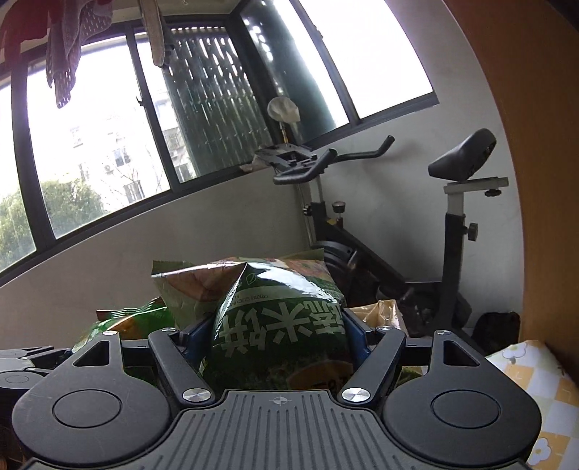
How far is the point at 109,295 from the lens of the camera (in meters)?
0.98

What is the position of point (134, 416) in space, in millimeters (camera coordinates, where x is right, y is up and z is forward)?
(-31, -36, 45)

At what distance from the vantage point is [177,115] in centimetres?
137.6

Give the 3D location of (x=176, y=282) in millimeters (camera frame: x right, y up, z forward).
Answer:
(-52, -16, 133)

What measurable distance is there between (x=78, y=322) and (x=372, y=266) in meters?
1.24

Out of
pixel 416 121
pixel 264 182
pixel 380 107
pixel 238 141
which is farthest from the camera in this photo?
pixel 238 141

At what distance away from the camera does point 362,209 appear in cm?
126.5

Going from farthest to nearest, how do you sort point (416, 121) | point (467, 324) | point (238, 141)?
point (238, 141) → point (467, 324) → point (416, 121)

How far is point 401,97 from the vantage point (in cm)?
97.9

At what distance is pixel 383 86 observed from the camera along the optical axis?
1.02 metres

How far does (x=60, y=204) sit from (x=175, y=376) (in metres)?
1.40

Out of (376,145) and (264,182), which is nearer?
(376,145)

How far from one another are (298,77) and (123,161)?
110.3cm

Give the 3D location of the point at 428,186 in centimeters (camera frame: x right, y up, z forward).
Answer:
(59.5, 25.8, 92.5)

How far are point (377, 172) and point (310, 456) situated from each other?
1.21 metres

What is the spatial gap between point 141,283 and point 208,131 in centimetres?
99.3

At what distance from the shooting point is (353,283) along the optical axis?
1.08m

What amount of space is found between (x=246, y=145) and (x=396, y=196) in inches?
38.57

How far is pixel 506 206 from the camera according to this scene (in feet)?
2.20

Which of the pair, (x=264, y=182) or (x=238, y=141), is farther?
(x=238, y=141)

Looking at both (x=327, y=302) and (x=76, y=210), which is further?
(x=76, y=210)

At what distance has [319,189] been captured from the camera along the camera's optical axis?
1062 mm

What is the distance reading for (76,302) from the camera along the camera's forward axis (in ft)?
2.93
